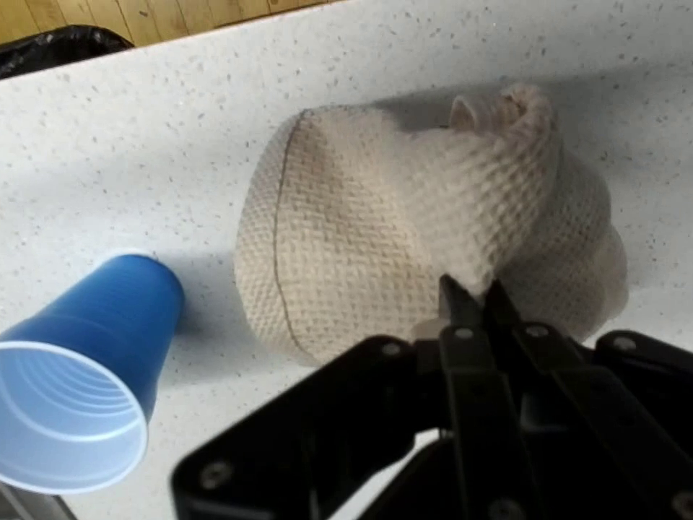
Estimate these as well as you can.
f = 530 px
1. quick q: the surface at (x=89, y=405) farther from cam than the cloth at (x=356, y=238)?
Yes.
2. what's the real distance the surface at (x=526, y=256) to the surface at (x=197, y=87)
Approximately 20.7 cm.
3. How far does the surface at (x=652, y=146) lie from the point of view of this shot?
Approximately 29.5 cm.
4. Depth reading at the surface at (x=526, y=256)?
Approximately 16.7 cm.
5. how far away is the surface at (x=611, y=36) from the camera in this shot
Approximately 27.0 cm.
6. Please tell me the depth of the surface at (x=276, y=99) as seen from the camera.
Approximately 29.2 cm.
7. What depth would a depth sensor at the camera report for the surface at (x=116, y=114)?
Approximately 30.0 cm.
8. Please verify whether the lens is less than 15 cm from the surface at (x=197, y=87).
No.
